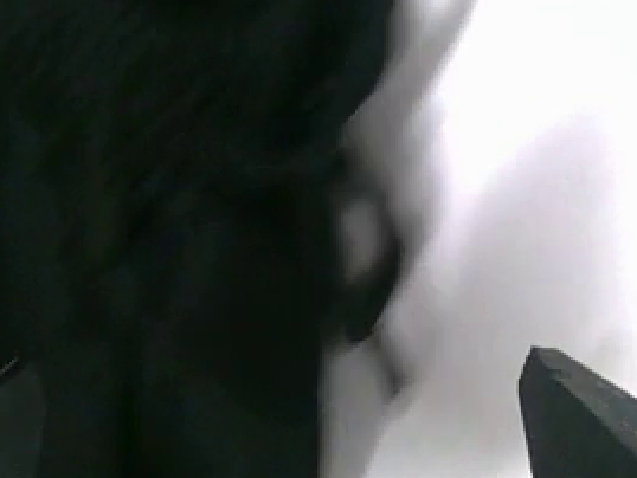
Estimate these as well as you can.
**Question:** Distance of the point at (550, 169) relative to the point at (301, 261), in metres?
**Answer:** 0.058

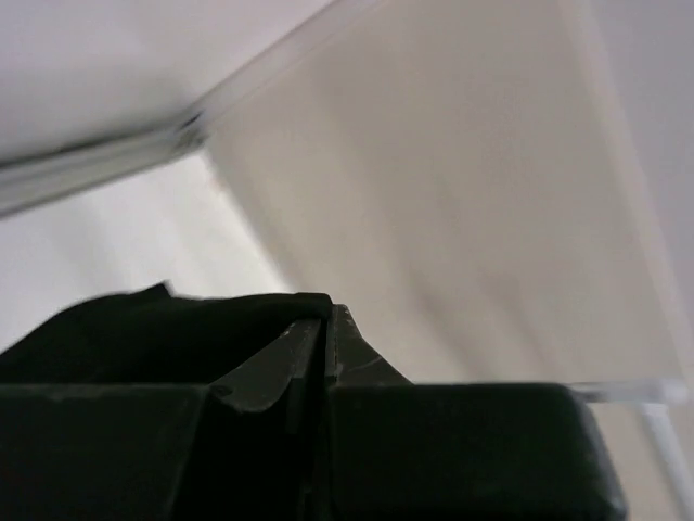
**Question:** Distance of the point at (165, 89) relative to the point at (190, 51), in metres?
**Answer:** 0.098

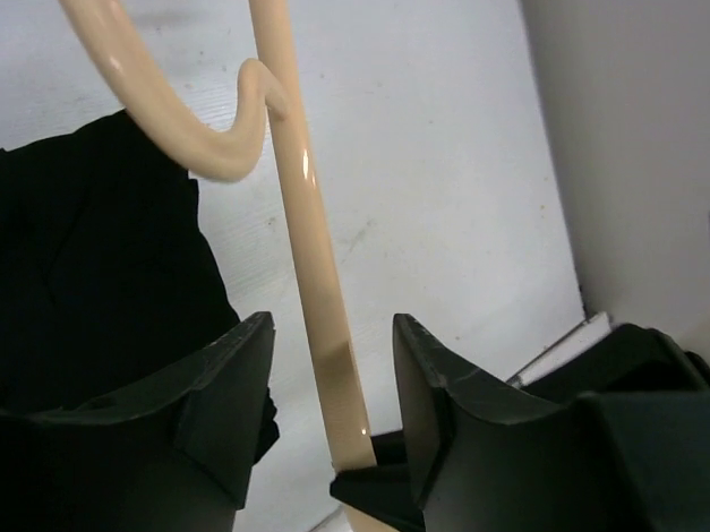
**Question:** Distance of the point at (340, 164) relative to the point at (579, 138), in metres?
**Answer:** 0.345

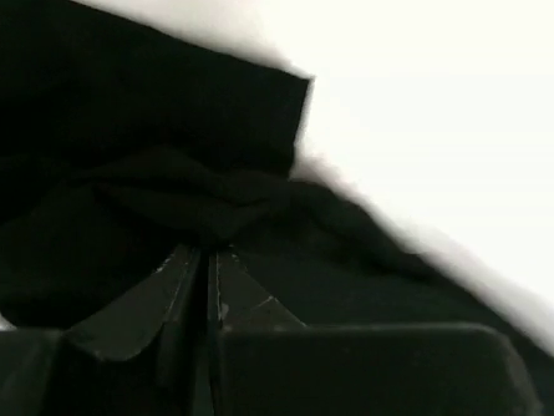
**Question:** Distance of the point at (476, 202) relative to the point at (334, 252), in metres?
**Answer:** 0.065

